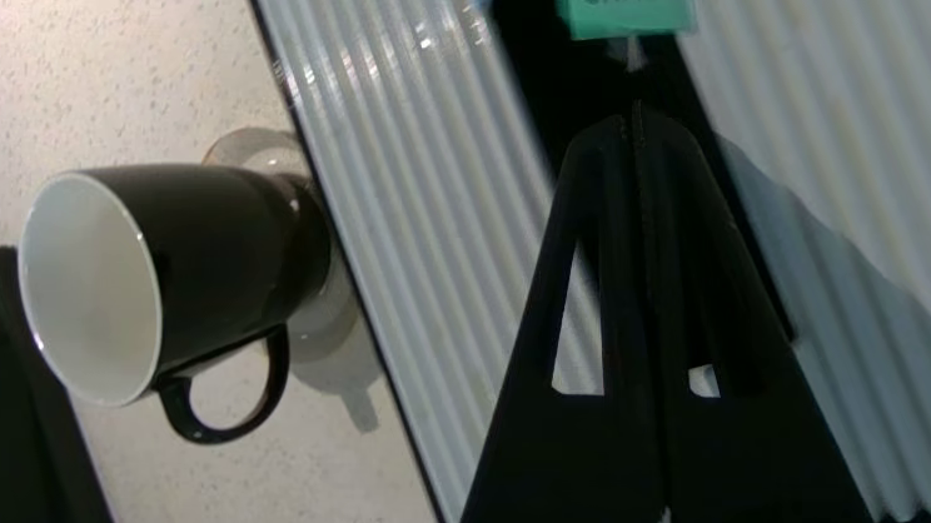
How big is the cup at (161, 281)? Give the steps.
Actual span: about 10.8 cm
Endpoints: (22, 229), (284, 327)
Span in pixels = sqrt((284 - 22)^2 + (327 - 229)^2) = 280 px
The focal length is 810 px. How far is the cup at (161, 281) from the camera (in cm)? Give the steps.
Distance = focal length * actual span / span in pixels = 810 * 10.8 / 280 = 31.2 cm
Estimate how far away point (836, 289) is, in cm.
11.0
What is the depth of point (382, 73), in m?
0.14
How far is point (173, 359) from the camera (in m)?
0.29
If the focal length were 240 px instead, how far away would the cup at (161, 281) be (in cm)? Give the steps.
Distance = focal length * actual span / span in pixels = 240 * 10.8 / 280 = 9.3 cm
